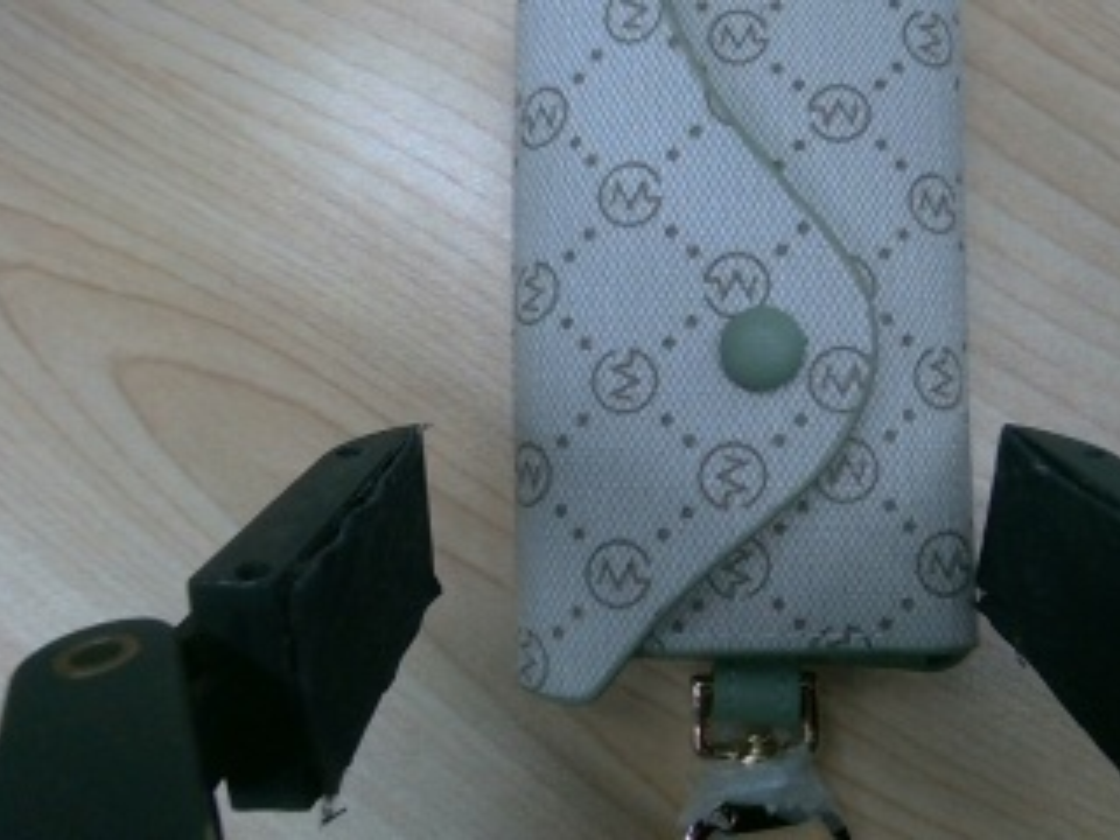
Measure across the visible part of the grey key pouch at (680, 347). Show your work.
Actual size ≈ 5.9 cm
Opposite edges: (516, 350), (964, 342)
Size in the image = √((964 − 516)² + (350 − 342)²) = 448 px
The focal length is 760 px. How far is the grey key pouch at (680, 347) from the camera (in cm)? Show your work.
Depth = focal length × actual size / size in the image = 760 × 5.9 / 448 = 10.0 cm
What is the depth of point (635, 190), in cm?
9.8
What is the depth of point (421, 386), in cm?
12.4
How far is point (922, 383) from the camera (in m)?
0.099
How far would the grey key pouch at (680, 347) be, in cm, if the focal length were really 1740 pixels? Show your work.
Depth = focal length × actual size / size in the image = 1740 × 5.9 / 448 = 22.9 cm
